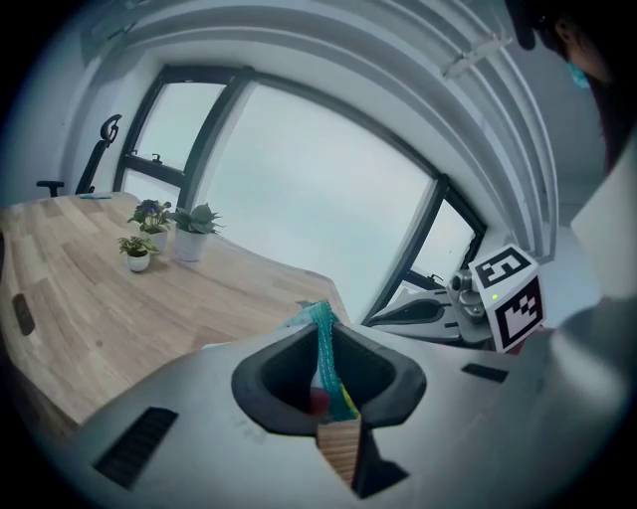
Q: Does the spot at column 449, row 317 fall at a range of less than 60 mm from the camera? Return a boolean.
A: false
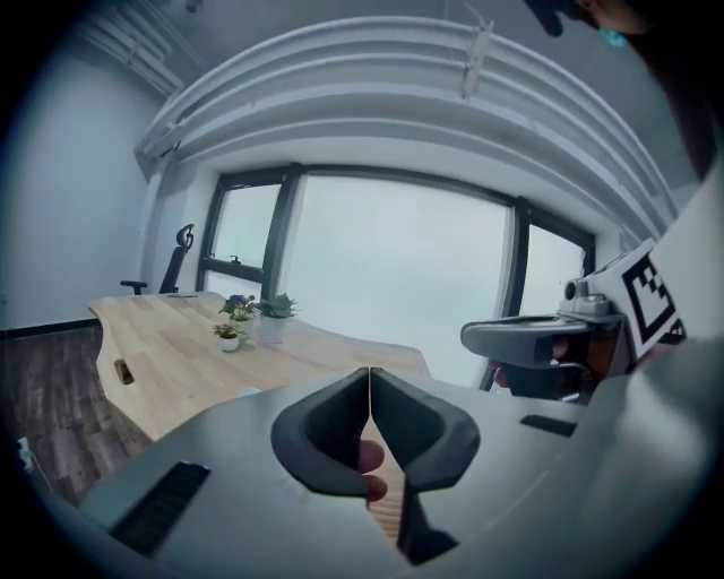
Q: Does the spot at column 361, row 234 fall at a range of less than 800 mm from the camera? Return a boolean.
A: false
